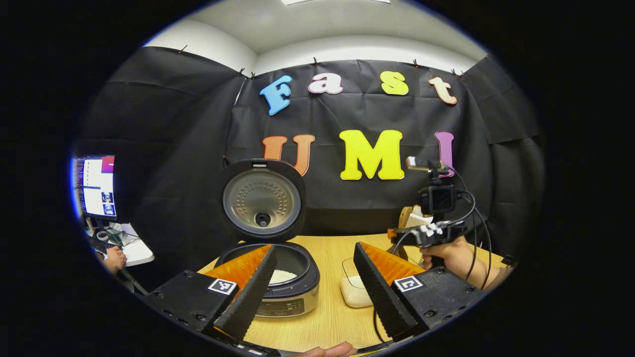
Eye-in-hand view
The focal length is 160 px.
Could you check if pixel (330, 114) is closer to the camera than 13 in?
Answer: No
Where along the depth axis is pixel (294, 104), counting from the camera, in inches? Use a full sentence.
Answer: Pixel (294, 104) sits 35 in from the camera.
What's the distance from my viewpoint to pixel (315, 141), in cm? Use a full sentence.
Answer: Pixel (315, 141) sits 85 cm from the camera.
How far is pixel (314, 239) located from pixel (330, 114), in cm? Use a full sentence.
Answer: Pixel (314, 239) and pixel (330, 114) sit about 78 cm from each other.
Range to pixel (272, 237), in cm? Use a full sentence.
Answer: The camera sees pixel (272, 237) at a depth of 38 cm.
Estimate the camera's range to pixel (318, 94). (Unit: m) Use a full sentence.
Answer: Pixel (318, 94) lies at roughly 0.85 m from the camera.
